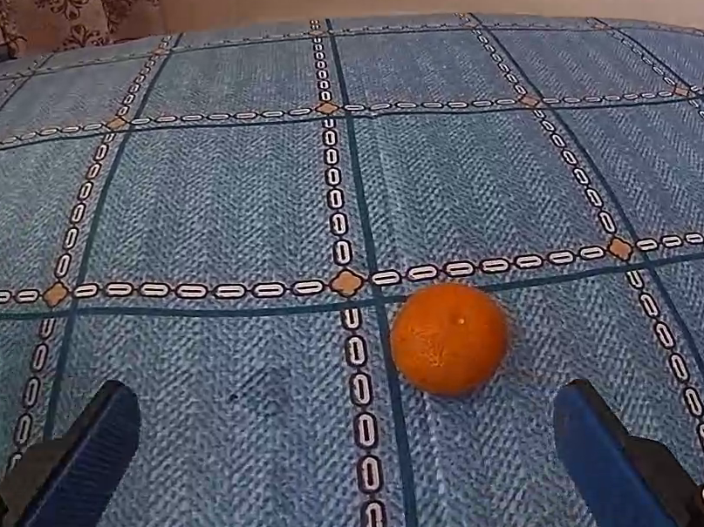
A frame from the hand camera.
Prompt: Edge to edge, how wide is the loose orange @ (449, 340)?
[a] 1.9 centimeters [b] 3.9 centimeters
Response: b

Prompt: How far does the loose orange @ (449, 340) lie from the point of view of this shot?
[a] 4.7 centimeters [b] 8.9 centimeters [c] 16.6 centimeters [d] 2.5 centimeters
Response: c

